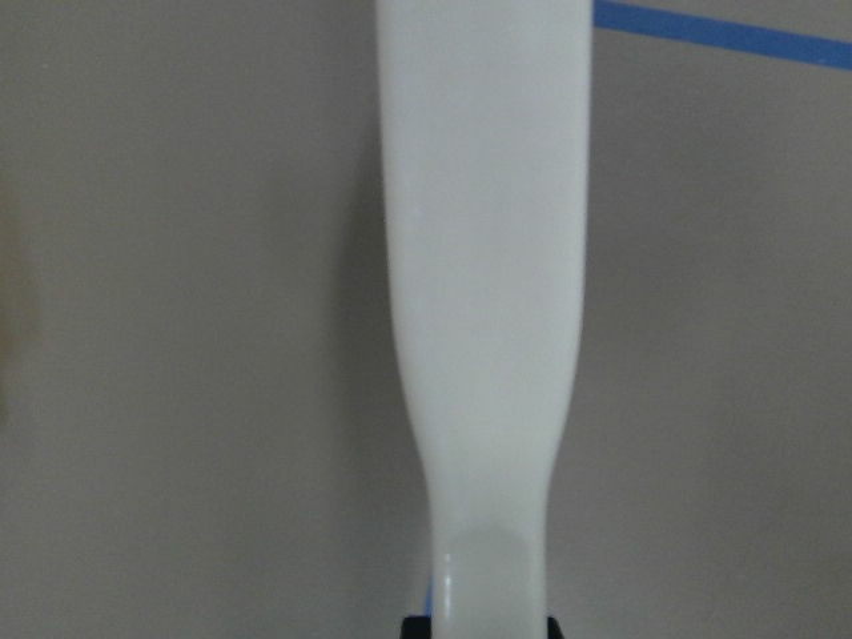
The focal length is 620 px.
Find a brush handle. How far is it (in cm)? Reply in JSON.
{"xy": [483, 79], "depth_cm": 13.2}
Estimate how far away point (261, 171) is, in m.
0.263
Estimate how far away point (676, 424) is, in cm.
26.4
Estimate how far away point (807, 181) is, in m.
0.245
